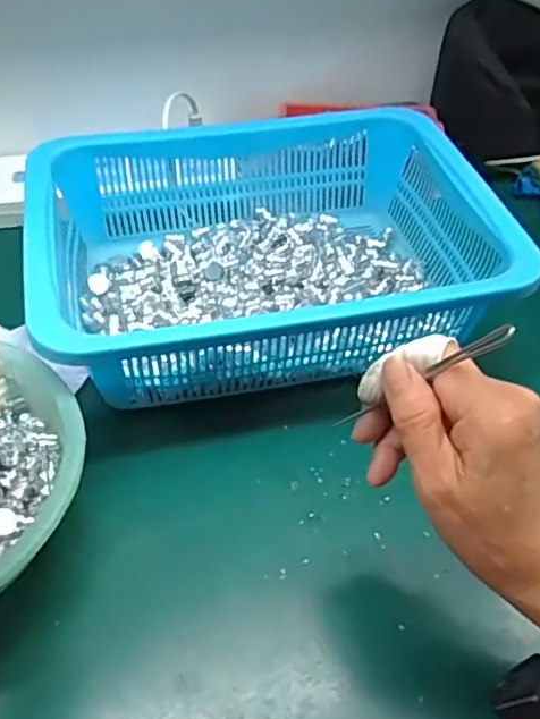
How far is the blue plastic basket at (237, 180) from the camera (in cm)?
47.7
